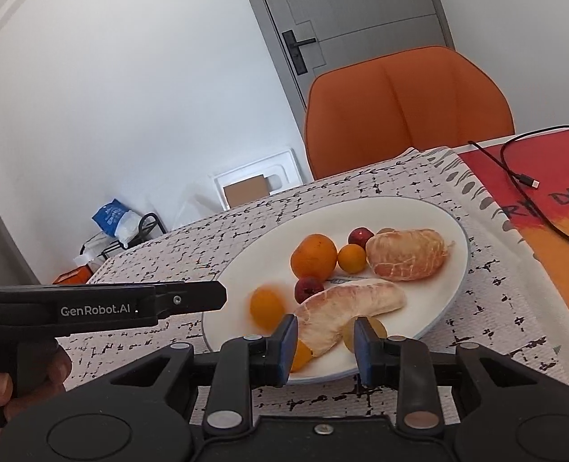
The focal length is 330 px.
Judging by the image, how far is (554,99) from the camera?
71.0 cm

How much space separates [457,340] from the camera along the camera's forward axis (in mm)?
182

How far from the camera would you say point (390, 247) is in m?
0.24

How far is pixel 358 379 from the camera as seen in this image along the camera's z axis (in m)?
0.19

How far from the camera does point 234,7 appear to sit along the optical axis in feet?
4.61

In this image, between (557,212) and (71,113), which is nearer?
(557,212)

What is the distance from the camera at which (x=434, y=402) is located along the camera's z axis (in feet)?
0.19

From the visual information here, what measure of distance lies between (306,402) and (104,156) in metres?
2.12

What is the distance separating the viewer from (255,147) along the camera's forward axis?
1.75m

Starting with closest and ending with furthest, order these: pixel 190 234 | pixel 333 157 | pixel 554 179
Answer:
1. pixel 554 179
2. pixel 190 234
3. pixel 333 157

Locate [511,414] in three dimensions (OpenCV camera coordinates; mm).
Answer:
(43, 36, 47)

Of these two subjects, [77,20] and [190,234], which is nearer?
[190,234]

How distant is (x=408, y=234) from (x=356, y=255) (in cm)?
5.1

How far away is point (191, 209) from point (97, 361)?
4.922ft

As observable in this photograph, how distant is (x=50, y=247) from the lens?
2.27 metres

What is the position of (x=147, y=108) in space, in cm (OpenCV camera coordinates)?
(-78.9, -68.9, 171.1)

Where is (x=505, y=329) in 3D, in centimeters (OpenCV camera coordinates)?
(13.5, 6.1, 16.7)

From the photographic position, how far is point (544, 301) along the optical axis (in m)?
0.16

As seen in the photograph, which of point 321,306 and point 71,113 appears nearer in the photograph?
point 321,306

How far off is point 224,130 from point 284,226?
4.992ft

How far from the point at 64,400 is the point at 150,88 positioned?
1.94 m

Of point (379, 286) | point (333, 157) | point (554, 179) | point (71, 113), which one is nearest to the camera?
point (379, 286)

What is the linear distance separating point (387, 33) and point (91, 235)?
89.32 inches
